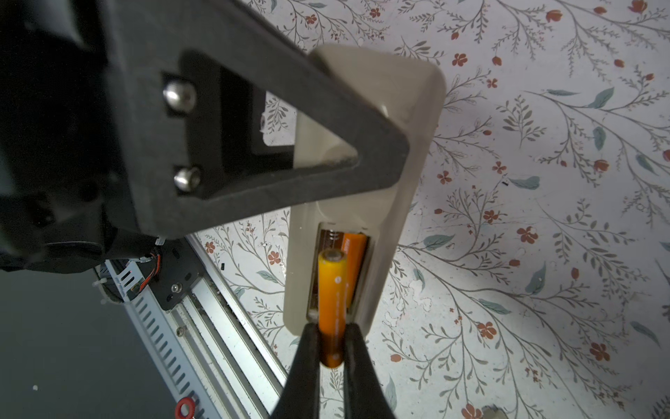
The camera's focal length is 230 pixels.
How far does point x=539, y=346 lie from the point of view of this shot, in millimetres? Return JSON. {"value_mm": 215}
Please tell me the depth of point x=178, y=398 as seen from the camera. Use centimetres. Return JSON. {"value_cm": 28.1}
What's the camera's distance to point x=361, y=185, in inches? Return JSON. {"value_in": 3.0}
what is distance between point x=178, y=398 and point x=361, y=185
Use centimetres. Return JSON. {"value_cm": 36.2}
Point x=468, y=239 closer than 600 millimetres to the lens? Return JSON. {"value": true}
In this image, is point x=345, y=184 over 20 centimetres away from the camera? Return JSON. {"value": false}
